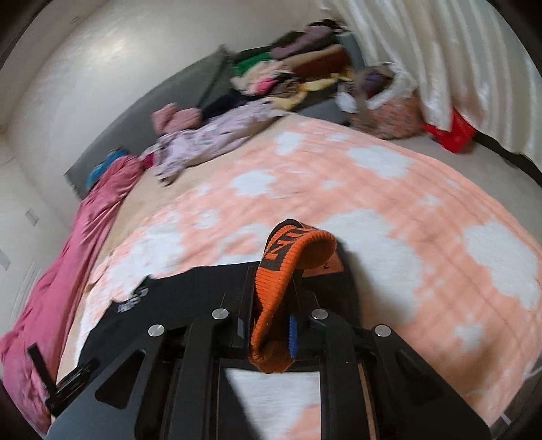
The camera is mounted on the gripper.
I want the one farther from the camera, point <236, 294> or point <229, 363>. point <229, 363>
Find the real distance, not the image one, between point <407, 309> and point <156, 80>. 238.5 cm
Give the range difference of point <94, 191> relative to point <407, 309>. 96.5 cm
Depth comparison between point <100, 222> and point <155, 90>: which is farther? point <155, 90>
